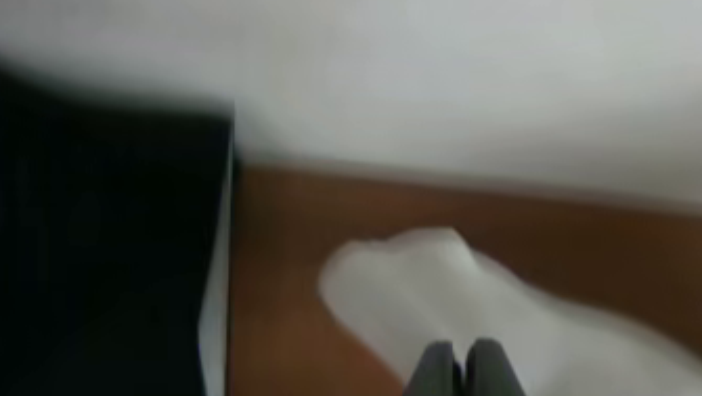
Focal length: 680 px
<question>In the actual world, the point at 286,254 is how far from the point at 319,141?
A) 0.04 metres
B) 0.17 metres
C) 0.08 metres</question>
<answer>C) 0.08 metres</answer>
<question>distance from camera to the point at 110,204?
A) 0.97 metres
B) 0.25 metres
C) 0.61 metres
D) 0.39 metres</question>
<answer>D) 0.39 metres</answer>
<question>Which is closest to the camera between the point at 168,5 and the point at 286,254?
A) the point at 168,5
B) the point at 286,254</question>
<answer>A) the point at 168,5</answer>
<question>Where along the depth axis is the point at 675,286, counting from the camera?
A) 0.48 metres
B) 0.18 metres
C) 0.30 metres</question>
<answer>A) 0.48 metres</answer>
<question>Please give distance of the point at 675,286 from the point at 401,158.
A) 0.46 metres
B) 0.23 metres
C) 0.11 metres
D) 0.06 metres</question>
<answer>B) 0.23 metres</answer>
